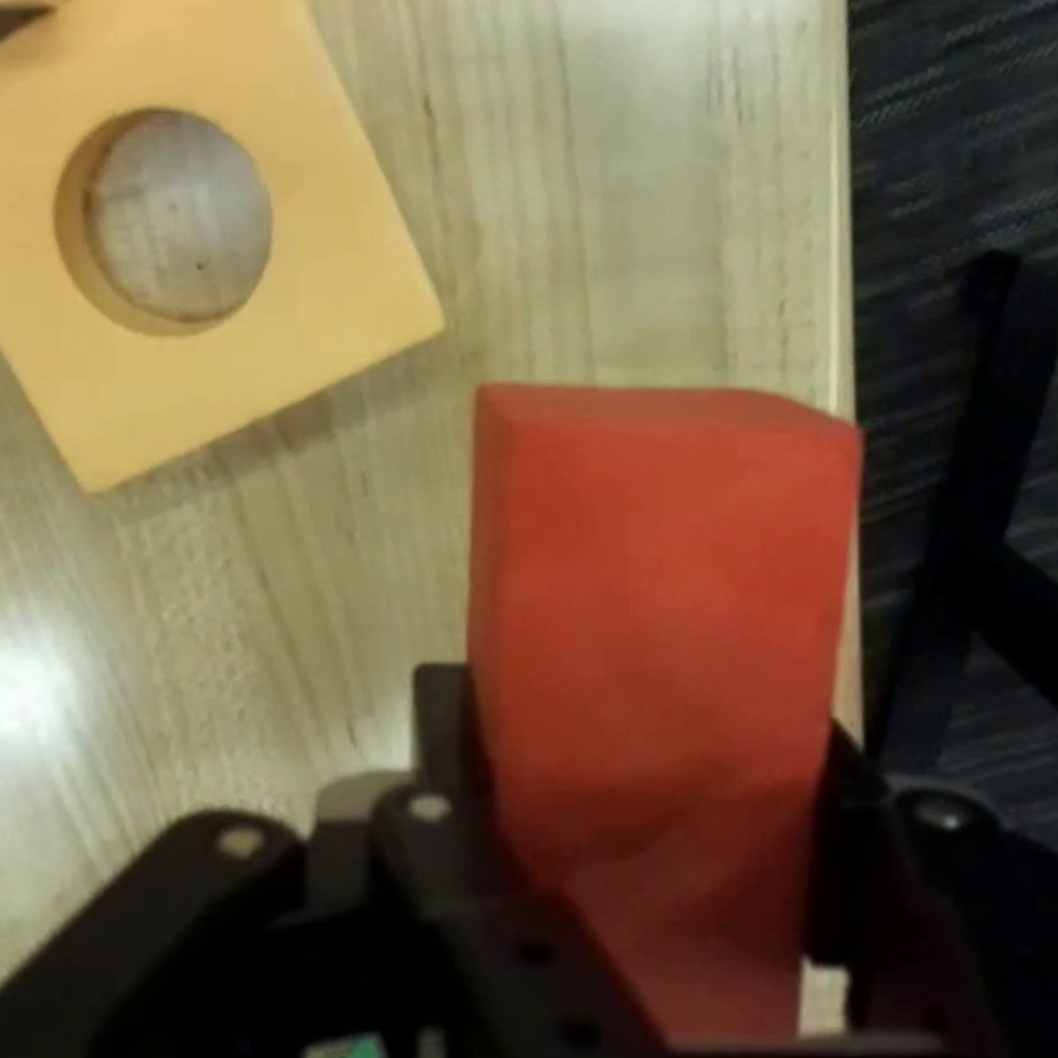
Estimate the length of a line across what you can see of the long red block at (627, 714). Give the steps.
True size ≈ 3.8 cm
Edges: (479, 709), (830, 721)
Size in the image = sqrt((830 - 479)^2 + (721 - 709)^2) = 351 px
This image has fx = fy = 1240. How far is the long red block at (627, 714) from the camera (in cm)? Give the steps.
Depth = focal length * true size / size in the image = 1240 * 3.8 / 351 = 13.4 cm
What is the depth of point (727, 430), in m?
0.128
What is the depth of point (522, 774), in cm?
13.7
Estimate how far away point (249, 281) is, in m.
0.242
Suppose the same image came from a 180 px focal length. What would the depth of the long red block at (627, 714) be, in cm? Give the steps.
Depth = focal length * true size / size in the image = 180 * 3.8 / 351 = 1.9 cm
